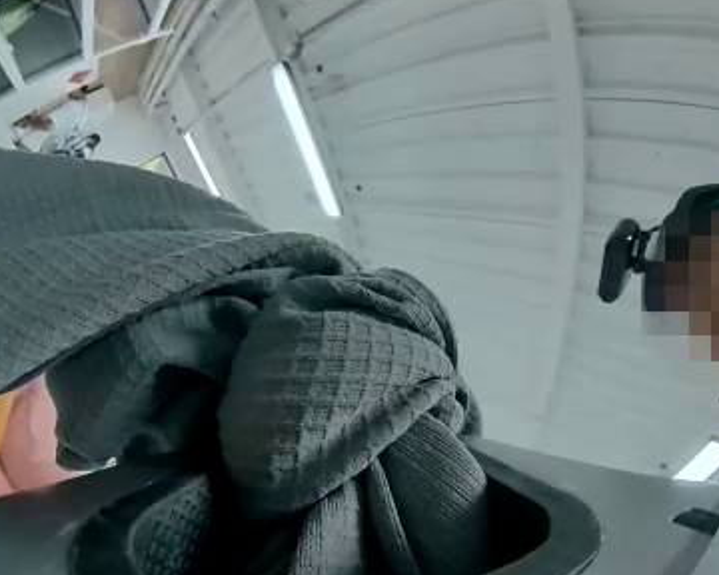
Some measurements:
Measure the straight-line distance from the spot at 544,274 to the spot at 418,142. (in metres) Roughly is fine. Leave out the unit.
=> 1.3
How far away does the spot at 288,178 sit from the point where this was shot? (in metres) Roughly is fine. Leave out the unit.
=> 3.3
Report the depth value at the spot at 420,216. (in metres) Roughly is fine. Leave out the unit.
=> 2.4
